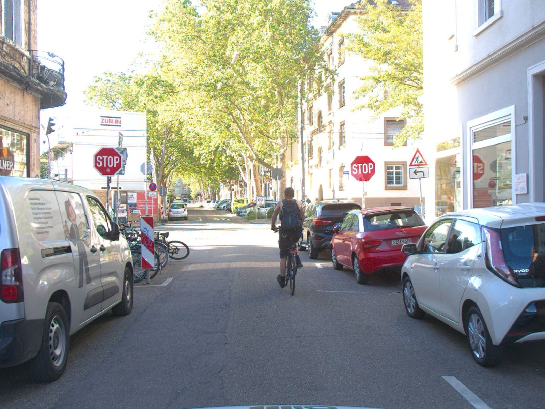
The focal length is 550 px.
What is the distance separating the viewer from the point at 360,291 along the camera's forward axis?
9988 millimetres

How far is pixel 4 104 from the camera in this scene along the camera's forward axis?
13.4 metres

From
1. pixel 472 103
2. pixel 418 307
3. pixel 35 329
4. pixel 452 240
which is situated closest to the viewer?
pixel 35 329

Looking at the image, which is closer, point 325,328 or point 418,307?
point 325,328

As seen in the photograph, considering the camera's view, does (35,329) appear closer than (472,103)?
Yes

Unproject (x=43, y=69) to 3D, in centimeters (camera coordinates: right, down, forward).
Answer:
(-641, -359, 1527)

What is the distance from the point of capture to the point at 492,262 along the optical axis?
5412 mm

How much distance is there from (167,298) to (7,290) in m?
5.14

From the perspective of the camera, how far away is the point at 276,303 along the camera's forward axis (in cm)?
853

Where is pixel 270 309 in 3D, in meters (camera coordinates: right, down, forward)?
(-0.02, 1.45, 8.00)

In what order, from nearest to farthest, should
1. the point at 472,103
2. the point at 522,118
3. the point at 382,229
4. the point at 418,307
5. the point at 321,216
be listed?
the point at 418,307 → the point at 382,229 → the point at 522,118 → the point at 472,103 → the point at 321,216

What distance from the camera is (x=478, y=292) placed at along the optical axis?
5.44 m

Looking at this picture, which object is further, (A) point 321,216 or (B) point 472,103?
(A) point 321,216

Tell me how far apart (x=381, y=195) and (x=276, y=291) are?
3323cm

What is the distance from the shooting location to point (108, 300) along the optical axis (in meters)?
6.60

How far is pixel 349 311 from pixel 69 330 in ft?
13.6

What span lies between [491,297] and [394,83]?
18.2m

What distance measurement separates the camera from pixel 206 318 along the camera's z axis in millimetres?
7425

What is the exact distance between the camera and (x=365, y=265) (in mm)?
10755

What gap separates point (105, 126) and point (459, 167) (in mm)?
35288

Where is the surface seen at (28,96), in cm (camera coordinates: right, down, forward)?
(-667, -280, 1492)

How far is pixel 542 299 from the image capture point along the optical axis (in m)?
5.11

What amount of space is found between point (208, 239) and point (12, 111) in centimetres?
1108
